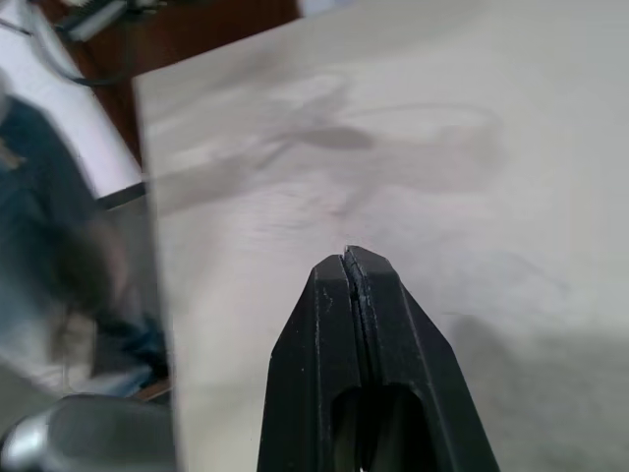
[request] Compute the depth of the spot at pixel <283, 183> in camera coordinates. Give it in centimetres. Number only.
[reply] 33.8
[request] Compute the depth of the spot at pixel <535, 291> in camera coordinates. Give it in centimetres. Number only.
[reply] 20.9
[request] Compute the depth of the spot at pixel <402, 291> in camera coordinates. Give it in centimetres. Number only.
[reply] 7.5
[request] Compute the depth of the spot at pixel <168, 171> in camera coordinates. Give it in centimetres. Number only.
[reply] 40.4
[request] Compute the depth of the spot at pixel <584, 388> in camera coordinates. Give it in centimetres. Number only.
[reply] 17.0
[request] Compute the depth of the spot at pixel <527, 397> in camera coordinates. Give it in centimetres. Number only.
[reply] 17.3
